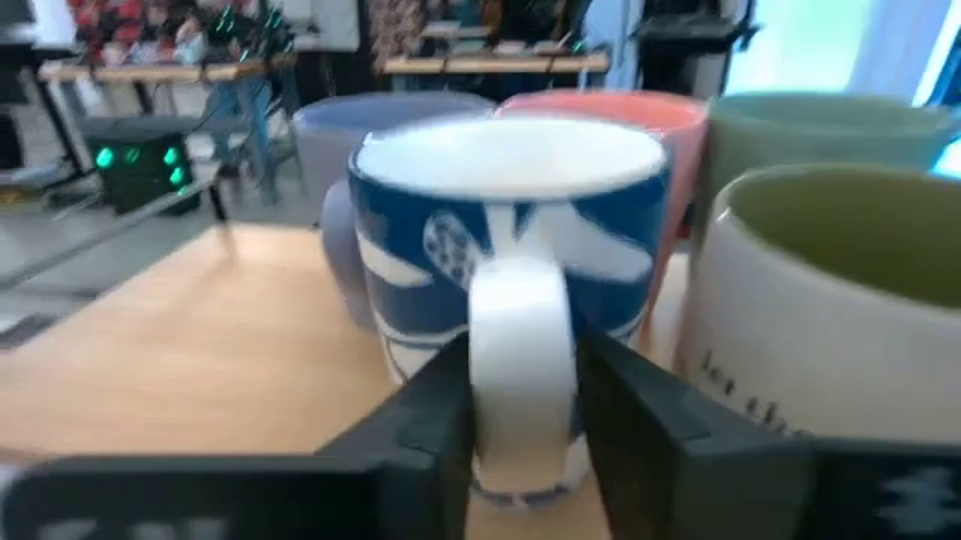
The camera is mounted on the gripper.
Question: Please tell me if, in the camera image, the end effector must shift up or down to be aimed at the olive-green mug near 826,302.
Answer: up

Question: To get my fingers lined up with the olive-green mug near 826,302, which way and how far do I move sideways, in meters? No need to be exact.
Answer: right 0.06

